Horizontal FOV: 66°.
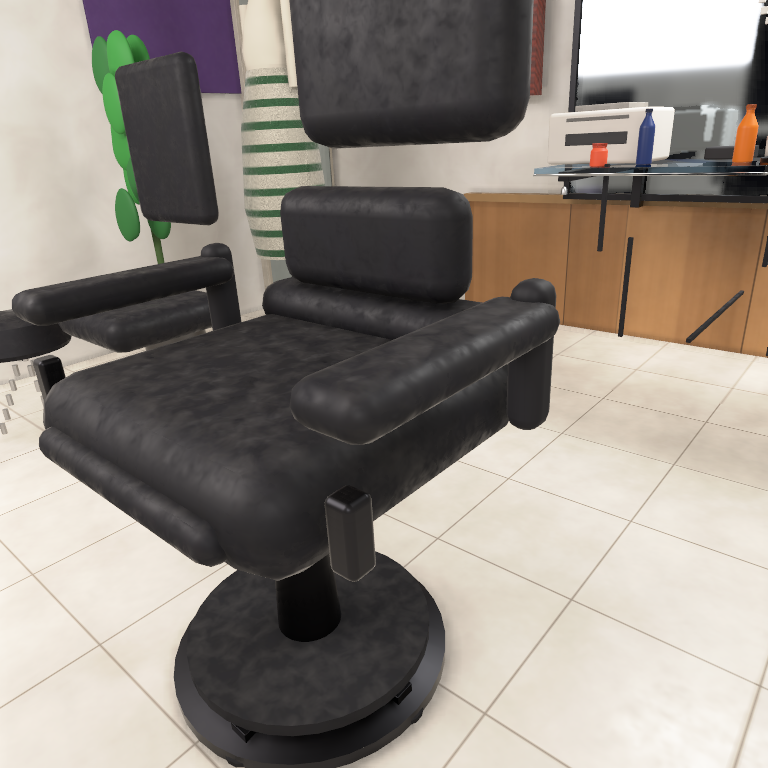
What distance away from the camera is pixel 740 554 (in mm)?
1768

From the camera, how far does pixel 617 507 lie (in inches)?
79.43

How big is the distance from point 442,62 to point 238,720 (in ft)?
4.628

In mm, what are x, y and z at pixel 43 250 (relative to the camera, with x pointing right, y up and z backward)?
(-1974, 774, -3436)

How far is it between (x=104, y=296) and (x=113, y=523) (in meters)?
1.068

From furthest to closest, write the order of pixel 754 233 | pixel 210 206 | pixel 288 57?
pixel 288 57
pixel 754 233
pixel 210 206

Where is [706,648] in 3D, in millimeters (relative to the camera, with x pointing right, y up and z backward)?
(793, -650, -1457)

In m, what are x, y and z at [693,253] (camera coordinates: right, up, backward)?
(1.721, 0.726, -3.296)

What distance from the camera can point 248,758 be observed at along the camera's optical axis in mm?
1221

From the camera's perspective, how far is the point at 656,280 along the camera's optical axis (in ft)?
11.382

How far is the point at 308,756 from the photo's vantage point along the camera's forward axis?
3.988 ft

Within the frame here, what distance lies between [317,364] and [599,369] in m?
2.371

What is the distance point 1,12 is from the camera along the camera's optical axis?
3051mm

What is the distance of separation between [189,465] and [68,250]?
321.8 centimetres

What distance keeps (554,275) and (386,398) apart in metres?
3.454

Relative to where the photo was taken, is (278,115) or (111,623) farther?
(278,115)

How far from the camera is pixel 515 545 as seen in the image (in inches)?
73.14

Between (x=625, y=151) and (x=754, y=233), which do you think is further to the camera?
(x=754, y=233)

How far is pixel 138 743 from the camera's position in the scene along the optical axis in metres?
1.297

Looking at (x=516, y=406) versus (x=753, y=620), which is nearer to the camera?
(x=516, y=406)

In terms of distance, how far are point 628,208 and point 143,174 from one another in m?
2.616

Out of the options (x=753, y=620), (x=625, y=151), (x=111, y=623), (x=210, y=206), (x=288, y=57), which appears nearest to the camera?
(x=753, y=620)

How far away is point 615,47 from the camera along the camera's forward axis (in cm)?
315.2
